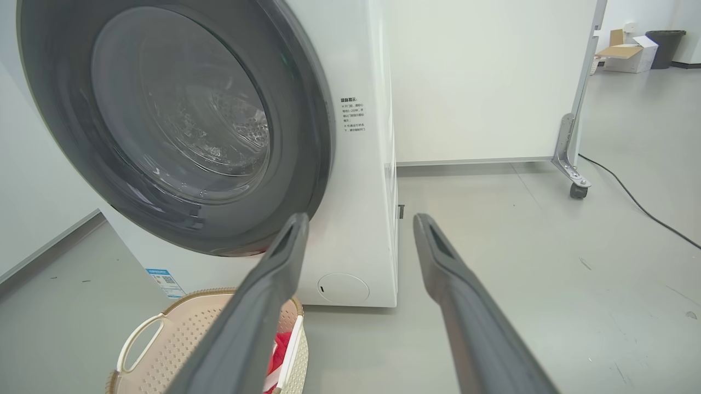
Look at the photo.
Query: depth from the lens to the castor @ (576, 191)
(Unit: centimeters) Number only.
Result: 81.2
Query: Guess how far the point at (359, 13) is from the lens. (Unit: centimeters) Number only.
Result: 28.4
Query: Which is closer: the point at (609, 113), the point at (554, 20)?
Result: point at (554, 20)
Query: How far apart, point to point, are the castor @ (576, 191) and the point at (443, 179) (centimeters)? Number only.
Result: 40.7
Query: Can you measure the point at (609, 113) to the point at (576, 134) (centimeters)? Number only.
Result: 83.3
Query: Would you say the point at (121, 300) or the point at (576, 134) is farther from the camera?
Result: point at (576, 134)
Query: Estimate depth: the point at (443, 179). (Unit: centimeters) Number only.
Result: 101.8
